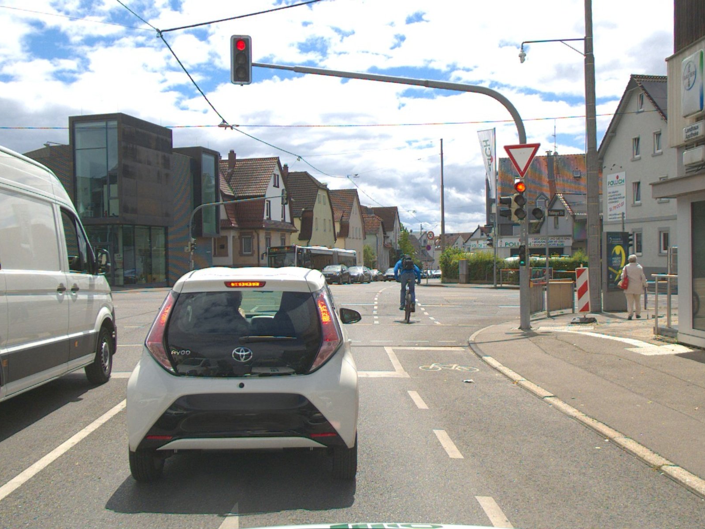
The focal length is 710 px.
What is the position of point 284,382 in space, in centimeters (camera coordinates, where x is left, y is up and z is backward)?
(45, -75, -475)

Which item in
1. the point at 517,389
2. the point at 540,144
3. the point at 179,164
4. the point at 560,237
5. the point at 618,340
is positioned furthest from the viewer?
the point at 560,237

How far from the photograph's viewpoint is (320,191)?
78.6m

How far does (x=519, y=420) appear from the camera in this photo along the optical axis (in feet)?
23.9

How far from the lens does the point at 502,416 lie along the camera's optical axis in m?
7.22

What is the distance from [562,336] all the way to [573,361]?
3.08 meters

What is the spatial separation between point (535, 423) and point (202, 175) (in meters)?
46.7

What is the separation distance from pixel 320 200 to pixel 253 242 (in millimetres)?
18059

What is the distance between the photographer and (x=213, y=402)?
4721 millimetres

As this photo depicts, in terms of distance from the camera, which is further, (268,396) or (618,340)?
(618,340)

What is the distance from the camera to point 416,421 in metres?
6.93

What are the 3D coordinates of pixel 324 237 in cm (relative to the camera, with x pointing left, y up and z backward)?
(316, 290, -7973)

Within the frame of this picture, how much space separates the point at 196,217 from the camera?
2032 inches

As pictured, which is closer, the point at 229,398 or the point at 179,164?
the point at 229,398

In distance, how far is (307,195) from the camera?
3031 inches

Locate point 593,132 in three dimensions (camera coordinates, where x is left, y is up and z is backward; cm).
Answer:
(-788, 411, -2331)

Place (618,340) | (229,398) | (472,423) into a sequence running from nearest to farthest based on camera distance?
(229,398) → (472,423) → (618,340)

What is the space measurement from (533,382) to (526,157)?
8062 mm

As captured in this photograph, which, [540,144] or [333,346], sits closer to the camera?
[333,346]

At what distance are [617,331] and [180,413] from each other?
11.6m

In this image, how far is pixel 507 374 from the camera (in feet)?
33.3

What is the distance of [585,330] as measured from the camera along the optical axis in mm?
14937

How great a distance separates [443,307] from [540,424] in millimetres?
18503
